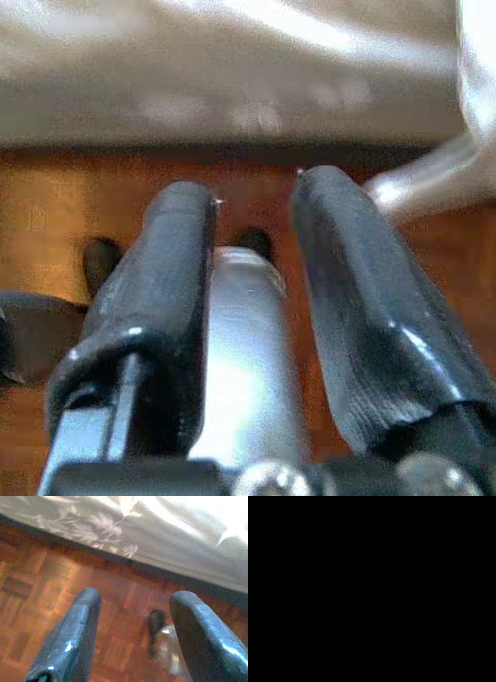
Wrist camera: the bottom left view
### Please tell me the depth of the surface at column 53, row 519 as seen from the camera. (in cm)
I'd say 40.2 centimetres.

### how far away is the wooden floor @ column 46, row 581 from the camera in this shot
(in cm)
Maybe 70.0 centimetres.

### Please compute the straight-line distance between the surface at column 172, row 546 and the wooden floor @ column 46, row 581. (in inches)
Somewhere around 22.9 inches.

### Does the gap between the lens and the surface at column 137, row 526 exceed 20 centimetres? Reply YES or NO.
YES.

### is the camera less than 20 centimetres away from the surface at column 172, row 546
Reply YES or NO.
NO.

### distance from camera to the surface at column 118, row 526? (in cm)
Somewhere near 34.2 centimetres.

